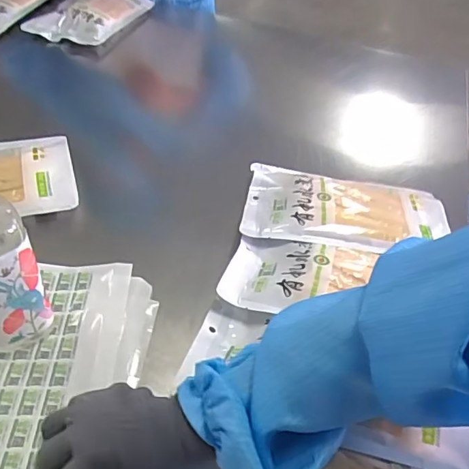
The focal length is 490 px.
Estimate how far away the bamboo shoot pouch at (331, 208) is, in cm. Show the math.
Endpoints: (246, 197), (450, 231)
True span ≈ 25.8 cm
Span in the image = √((450 − 246)² + (231 − 197)²) = 207 px
Depth = focal length × true span / span in the image = 490 × 25.8 / 207 = 61.1 cm
